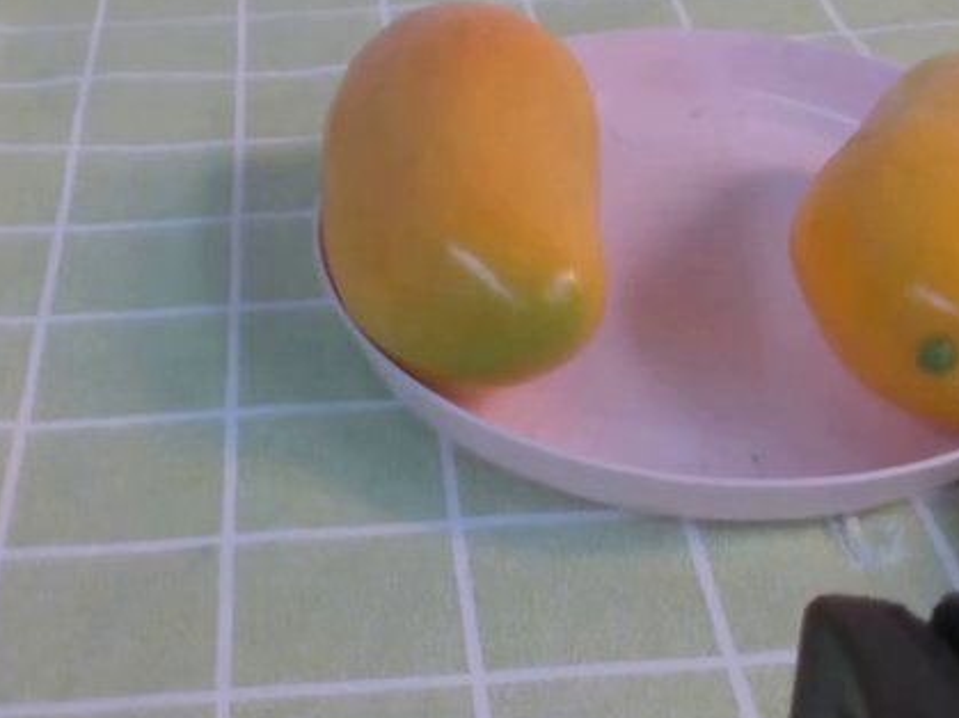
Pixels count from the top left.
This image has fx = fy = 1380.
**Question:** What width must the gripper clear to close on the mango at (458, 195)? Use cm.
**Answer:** Roughly 6.2 cm.

